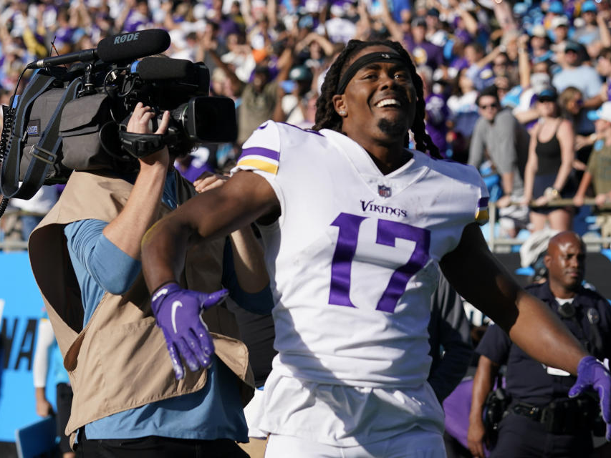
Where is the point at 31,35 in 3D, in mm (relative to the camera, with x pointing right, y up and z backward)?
(-4825, 3408, -32803)

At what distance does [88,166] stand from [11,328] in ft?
33.6

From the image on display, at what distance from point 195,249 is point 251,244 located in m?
0.30

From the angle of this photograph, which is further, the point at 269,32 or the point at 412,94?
the point at 269,32

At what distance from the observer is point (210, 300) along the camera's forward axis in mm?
4290

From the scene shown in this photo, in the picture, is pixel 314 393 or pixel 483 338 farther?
pixel 483 338

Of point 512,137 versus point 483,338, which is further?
point 512,137

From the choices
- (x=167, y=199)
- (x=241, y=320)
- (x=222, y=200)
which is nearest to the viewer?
(x=222, y=200)

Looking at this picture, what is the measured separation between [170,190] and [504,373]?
6.14 metres

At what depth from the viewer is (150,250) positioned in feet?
15.0

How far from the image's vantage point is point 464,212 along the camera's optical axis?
558 cm

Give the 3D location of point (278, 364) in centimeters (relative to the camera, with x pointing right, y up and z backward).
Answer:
(-8, -39, -529)

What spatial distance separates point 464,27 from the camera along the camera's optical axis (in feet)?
81.1

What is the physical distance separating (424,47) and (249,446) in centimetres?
1534

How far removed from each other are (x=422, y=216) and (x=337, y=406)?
65cm

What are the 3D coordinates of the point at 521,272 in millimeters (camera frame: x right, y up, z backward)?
(1641, -329, -14134)

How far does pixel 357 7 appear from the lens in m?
27.4

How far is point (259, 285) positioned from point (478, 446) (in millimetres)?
5312

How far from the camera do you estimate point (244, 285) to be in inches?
235

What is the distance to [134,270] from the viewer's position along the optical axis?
5190mm

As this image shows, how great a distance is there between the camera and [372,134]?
18.0ft

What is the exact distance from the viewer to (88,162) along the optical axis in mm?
5597

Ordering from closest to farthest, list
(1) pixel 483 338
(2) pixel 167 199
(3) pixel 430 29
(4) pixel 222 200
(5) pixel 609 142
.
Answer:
(4) pixel 222 200 → (2) pixel 167 199 → (1) pixel 483 338 → (5) pixel 609 142 → (3) pixel 430 29
